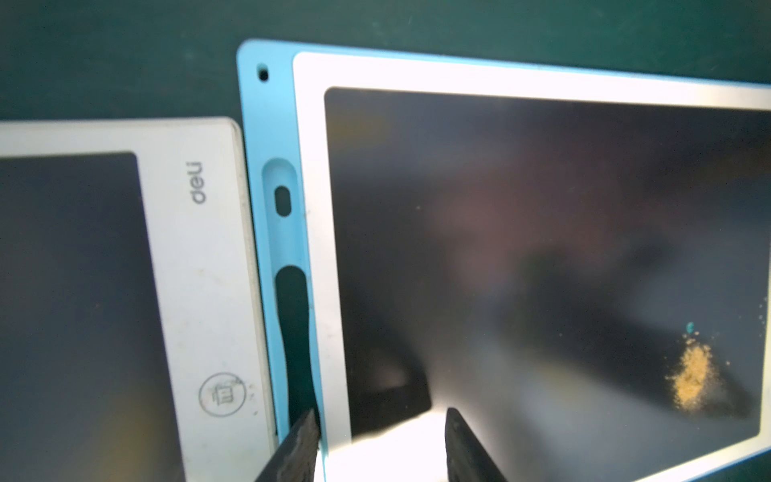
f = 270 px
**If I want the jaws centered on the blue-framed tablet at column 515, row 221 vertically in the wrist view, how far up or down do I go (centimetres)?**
That's 5.1 cm up, gripper frame.

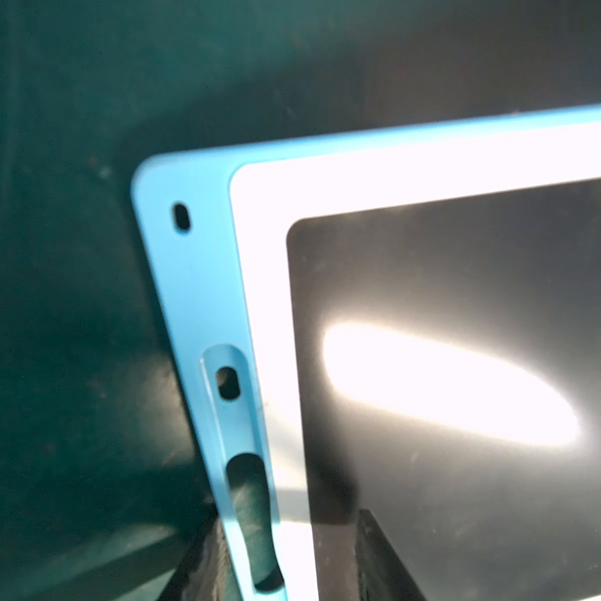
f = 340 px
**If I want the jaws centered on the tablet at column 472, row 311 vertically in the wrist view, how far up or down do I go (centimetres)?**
That's 5.4 cm up, gripper frame.

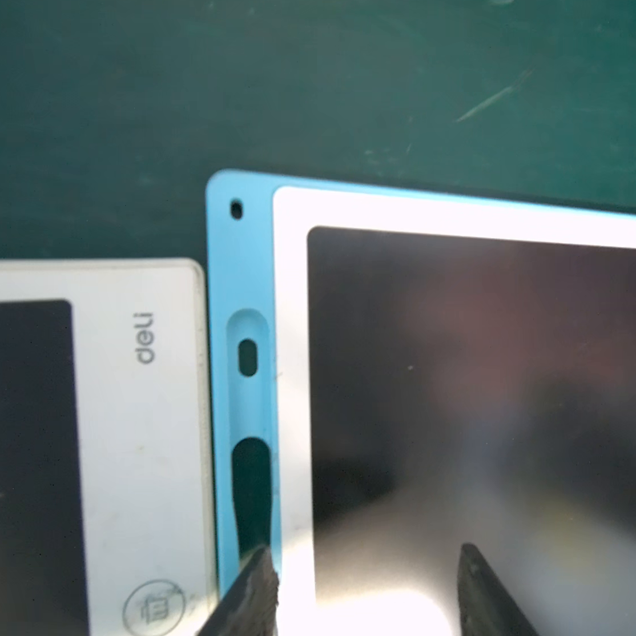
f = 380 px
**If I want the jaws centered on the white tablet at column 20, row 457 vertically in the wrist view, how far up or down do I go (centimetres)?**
That's 2.5 cm up, gripper frame.

